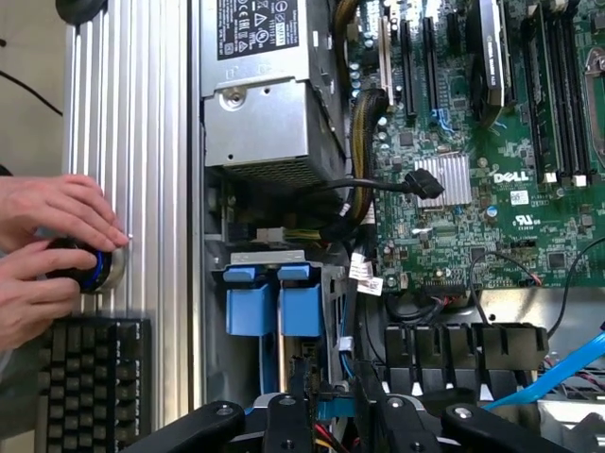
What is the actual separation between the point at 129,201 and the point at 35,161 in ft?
4.707

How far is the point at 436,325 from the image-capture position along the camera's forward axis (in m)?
0.265

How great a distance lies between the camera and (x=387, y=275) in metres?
0.331

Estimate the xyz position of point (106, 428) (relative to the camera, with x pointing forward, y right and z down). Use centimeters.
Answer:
(36.7, -19.5, 19.8)

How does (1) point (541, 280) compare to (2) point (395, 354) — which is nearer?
(2) point (395, 354)

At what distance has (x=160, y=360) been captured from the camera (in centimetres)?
40.2

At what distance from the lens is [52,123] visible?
5.014 ft

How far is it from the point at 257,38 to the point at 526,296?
294 millimetres

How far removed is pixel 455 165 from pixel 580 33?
151mm

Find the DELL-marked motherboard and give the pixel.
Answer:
(492, 180)

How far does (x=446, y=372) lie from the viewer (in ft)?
0.798

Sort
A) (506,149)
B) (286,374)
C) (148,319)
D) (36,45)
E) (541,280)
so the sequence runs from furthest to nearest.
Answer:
(36,45) → (148,319) → (506,149) → (541,280) → (286,374)

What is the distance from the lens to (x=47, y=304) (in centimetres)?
34.9

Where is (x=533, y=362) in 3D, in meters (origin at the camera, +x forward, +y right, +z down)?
(0.231, 0.145, 0.083)

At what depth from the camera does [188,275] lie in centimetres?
21.0

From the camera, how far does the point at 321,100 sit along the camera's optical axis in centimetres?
23.7

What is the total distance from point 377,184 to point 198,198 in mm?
117

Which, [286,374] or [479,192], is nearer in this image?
[286,374]
